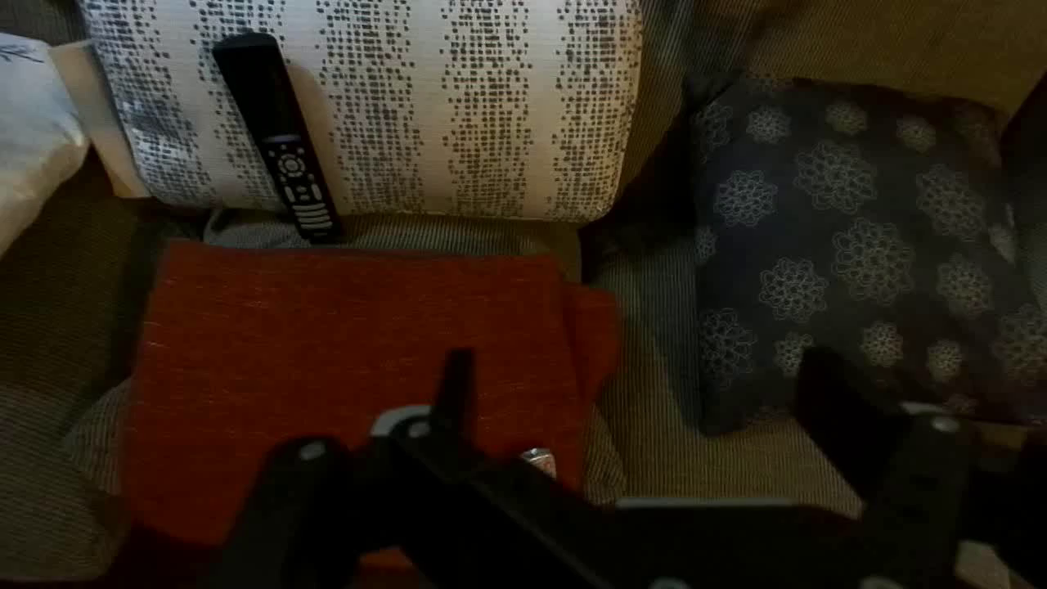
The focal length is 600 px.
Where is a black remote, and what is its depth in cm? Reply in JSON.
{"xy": [249, 58], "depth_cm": 55.9}
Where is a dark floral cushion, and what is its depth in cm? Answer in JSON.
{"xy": [856, 238], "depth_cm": 71.0}
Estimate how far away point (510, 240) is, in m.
0.760
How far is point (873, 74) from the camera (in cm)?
79.9
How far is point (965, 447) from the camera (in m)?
0.109
